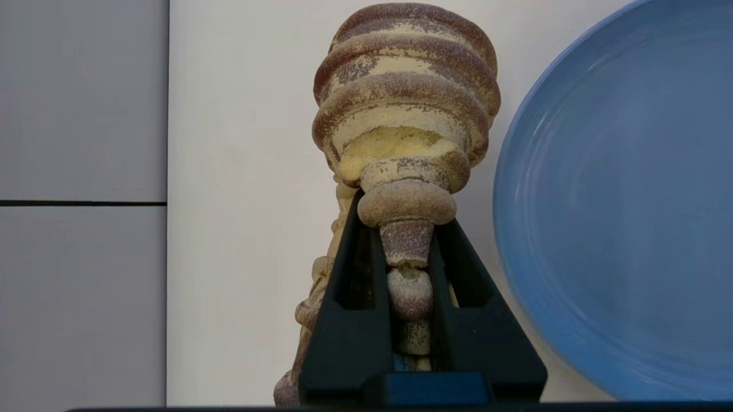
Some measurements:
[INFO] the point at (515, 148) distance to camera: 185 mm
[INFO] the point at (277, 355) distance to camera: 264 mm
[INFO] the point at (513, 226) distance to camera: 186 mm
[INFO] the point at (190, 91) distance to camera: 288 mm
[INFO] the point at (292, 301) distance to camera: 259 mm
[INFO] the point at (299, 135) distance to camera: 256 mm
